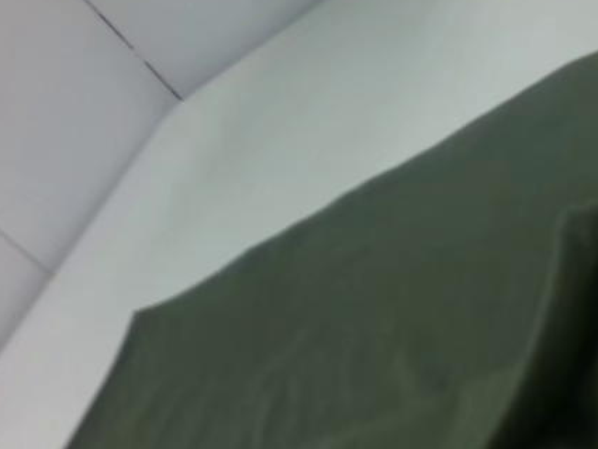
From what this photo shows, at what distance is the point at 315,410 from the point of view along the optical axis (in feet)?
1.471

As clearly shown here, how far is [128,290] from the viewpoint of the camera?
85.1 cm

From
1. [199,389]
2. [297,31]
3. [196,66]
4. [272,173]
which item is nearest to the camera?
[199,389]

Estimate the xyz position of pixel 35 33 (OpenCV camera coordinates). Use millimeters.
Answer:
(-372, -271, 1249)

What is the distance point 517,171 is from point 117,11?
3.159ft

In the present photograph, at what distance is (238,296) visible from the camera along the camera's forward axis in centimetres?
63.8

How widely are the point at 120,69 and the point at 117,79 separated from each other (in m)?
0.019

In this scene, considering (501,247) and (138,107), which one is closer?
(501,247)

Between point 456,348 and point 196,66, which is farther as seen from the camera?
point 196,66

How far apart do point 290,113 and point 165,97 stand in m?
0.540

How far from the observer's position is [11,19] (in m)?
1.226

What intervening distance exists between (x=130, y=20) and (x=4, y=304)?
0.475m

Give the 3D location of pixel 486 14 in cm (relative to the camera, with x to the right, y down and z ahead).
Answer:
(15.3, -17.1, 69.8)

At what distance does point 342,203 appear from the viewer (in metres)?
0.623

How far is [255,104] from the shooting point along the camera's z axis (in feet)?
3.378

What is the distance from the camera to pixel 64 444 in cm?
67.7

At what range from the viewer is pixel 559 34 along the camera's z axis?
0.574 meters

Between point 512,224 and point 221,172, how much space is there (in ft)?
1.704

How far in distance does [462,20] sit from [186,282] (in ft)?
1.071

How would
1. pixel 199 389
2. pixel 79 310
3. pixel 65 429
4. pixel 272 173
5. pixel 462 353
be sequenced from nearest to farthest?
pixel 462 353 → pixel 199 389 → pixel 65 429 → pixel 272 173 → pixel 79 310

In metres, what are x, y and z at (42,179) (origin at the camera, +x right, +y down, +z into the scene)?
(-0.350, -0.061, 1.194)

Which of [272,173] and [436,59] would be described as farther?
[272,173]

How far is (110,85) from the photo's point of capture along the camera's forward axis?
4.328 ft
